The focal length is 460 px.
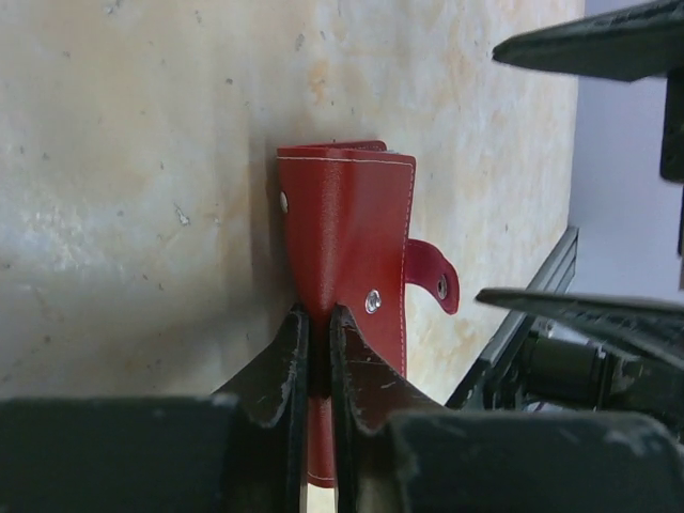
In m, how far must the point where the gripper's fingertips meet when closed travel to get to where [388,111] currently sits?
0.103

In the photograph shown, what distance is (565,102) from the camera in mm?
516

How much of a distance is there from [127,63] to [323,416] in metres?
0.110

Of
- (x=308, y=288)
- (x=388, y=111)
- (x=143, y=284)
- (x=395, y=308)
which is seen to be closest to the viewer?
(x=143, y=284)

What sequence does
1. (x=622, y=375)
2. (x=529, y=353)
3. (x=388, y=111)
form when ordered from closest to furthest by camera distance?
(x=388, y=111) → (x=622, y=375) → (x=529, y=353)

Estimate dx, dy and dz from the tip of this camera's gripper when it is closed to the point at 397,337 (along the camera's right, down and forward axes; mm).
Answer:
(28, 12, 29)

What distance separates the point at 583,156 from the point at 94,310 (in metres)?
0.690

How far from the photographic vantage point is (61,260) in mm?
96

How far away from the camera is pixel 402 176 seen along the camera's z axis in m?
0.162

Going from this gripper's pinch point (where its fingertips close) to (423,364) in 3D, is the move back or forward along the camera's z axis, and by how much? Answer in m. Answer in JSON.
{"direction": "forward", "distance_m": 0.125}

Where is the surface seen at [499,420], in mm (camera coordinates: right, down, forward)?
(13, 13, 37)

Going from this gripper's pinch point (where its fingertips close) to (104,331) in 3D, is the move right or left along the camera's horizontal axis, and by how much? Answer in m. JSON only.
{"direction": "left", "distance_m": 0.050}

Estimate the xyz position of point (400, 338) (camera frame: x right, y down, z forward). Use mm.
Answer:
(22, 32, 181)

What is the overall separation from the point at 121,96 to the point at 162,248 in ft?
0.124

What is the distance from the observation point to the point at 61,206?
95mm

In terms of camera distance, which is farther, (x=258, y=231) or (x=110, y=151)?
(x=258, y=231)

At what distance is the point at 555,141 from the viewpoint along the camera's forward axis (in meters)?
0.501

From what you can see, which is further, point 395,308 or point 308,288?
point 395,308

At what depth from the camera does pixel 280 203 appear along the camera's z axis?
15.2cm

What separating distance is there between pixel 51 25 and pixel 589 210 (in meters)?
0.715

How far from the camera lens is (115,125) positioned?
103 mm

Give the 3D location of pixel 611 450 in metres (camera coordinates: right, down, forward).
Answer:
(0.018, 0.013, 0.032)

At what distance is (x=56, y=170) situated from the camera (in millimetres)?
93

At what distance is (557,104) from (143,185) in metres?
0.482

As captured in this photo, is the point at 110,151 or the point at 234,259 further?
the point at 234,259

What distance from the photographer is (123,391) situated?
113 millimetres

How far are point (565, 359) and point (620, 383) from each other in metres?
0.046
